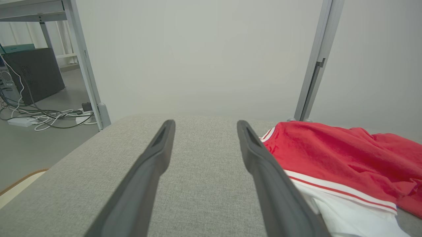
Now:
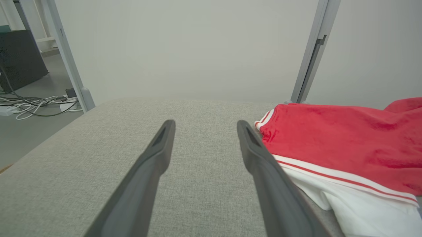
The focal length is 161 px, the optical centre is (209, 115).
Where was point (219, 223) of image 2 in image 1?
[226, 221]
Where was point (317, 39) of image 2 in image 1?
[317, 62]
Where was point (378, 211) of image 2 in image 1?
[361, 216]
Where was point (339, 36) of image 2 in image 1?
[336, 59]
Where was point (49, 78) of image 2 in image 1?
[65, 92]
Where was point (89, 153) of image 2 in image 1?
[116, 162]
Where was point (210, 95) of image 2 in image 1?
[217, 112]
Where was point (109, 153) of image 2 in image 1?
[132, 162]
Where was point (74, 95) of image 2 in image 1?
[90, 109]
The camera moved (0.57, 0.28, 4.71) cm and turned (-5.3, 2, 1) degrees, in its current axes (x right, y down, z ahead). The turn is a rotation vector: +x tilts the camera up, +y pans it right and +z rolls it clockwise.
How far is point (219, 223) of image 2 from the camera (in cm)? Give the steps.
Match in image 1: (226, 221)
Lens distortion: small
Corrected for the turn = (226, 221) rotated by (5.3, -2, -1) degrees = (221, 200)
Parallax in y = 200 − 223 = -23 px
Pixels from centre = 200 − 115 = 85 px
Depth = (focal length × move down − pixels from centre × move ahead) ÷ parallax = (161 × 0.28 − 85 × 4.71) ÷ (-23) = (45.08 − 400.35) ÷ (-23) = -355.27 ÷ (-23) = 15.4 cm
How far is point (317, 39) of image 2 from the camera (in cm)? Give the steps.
Match in image 1: (317, 62)
Lens distortion: small
Corrected for the turn = (317, 62) rotated by (5.3, -2, -1) degrees = (312, 44)
Parallax in x = 312 − 317 = -5 px, too small to triangulate
Depth by eye ≈ 55.6 cm
